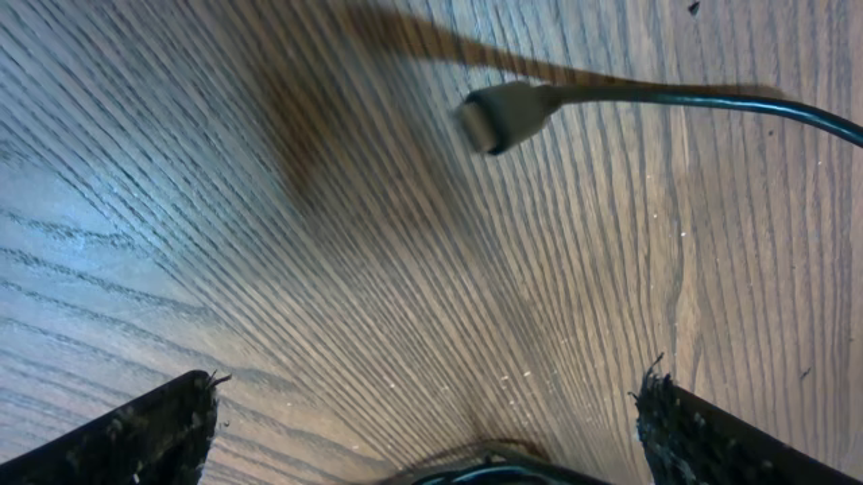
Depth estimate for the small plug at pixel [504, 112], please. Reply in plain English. From where the picture was taken, the small plug at pixel [504, 112] is about 12.2cm away.
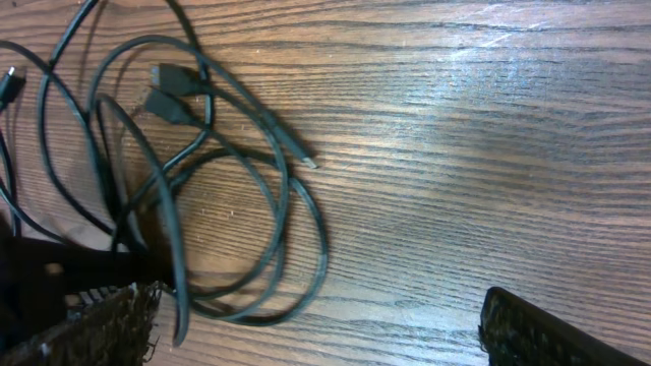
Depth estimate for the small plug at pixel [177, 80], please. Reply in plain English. From where the picture was taken, the small plug at pixel [177, 80] is about 19.4cm away.
